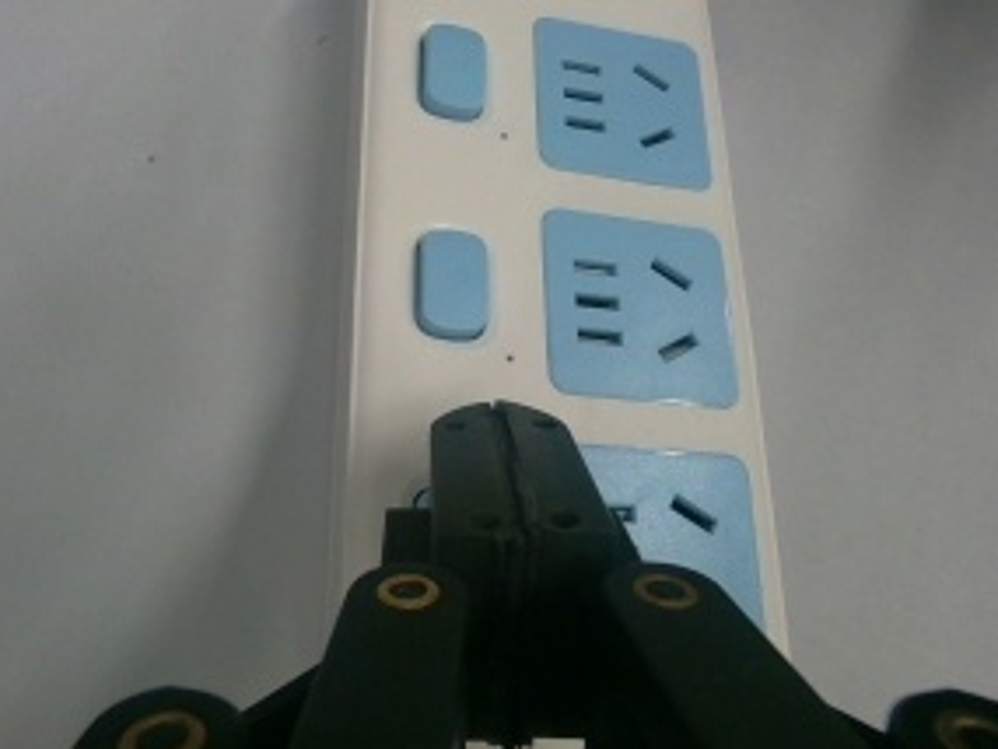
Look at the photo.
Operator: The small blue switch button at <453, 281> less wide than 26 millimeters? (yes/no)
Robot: Yes.
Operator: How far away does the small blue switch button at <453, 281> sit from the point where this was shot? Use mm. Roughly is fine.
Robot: 124 millimeters.
